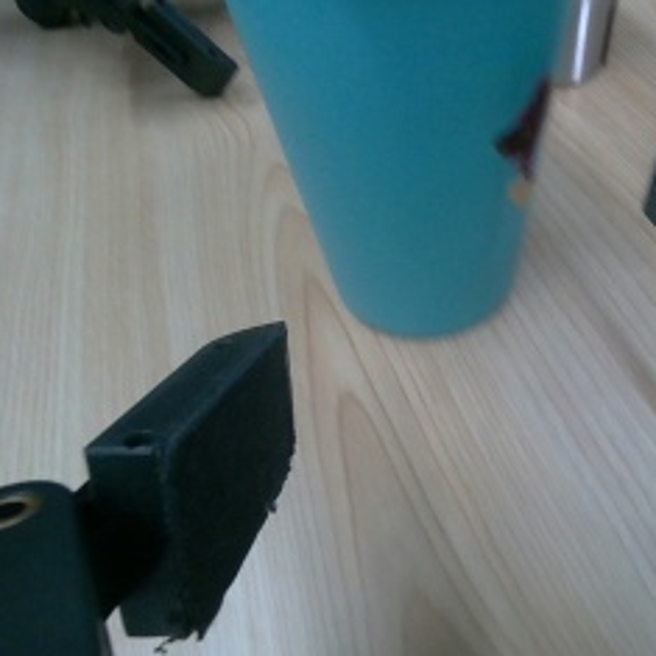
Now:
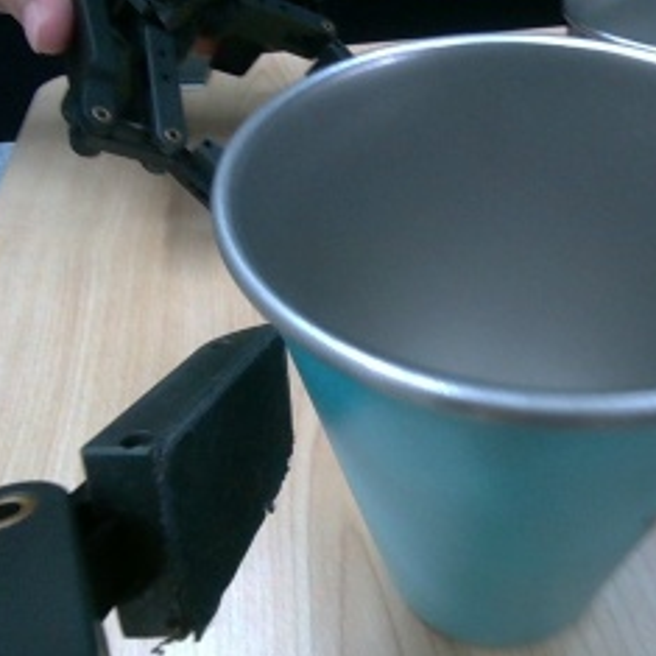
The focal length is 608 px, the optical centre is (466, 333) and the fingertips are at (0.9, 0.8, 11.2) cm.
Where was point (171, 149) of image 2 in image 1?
[128, 6]
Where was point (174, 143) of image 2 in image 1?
[129, 0]
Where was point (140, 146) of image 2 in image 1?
[101, 1]
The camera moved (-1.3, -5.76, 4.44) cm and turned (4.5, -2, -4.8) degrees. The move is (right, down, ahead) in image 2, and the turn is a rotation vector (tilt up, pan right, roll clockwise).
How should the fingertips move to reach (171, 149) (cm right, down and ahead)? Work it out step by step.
Same point in image 1: (128, 6)
Lens distortion: small
Corrected for the turn = (128, 6) rotated by (-4.5, 2, 4.8) degrees = (192, 46)
Shift in y = 46 − 149 = -103 px
Pixels from centre = 46 − 333 = -287 px
Depth = (focal length × move down − pixels from centre × move ahead) ÷ shift = (608 × (-5.76) − (-287) × 4.44) ÷ (-103) = (-3502.08 − (-1274.28)) ÷ (-103) = -2227.8 ÷ (-103) = 21.6 cm
Right of the camera = (x − centre x) × depth ÷ focal length = (171 − 466) × 21.6 ÷ 608 = -10.5 cm
Down from the camera = (y − centre y) × depth ÷ focal length = (149 − 333) × 21.6 ÷ 608 = -6.5 cm
From the fingertips = (right, down, depth) − fingertips = (-10.5, -6.5, 21.6) − (0.9, 0.8, 11.2) = (-11.4, -7.3, 10.4) cm
Would closing now pinch that exact spot? no
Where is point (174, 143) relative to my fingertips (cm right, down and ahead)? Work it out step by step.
Same point in image 1: (129, 0)
Lens distortion: small
Corrected for the turn = (129, 0) rotated by (-4.5, 2, 4.8) degrees = (194, 40)
Shift in y = 40 − 143 = -103 px
Pixels from centre = 40 − 333 = -293 px
Depth = (focal length × move down − pixels from centre × move ahead) ÷ shift = (608 × (-5.76) − (-293) × 4.44) ÷ (-103) = (-3502.08 − (-1300.92)) ÷ (-103) = -2201.16 ÷ (-103) = 21.4 cm
Right of the camera ≈ -10.4 cm
Down from the camera ≈ -6.8 cm
From the fingertips = (right, down, depth) − fingertips = (-10.4, -6.8, 21.4) − (0.9, 0.8, 11.2) = (-11.3, -7.6, 10.2) cm
Would closing now pinch that exact spot? no
